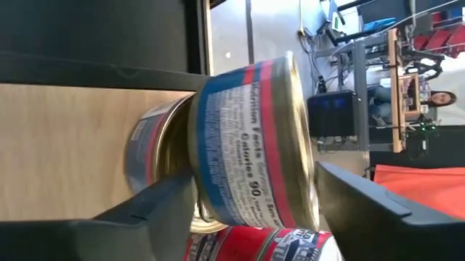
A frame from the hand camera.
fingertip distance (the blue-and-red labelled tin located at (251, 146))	20 mm
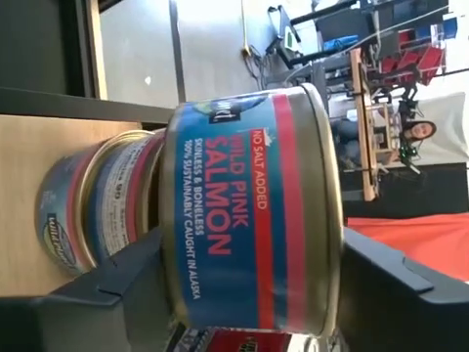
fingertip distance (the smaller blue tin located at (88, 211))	72 mm
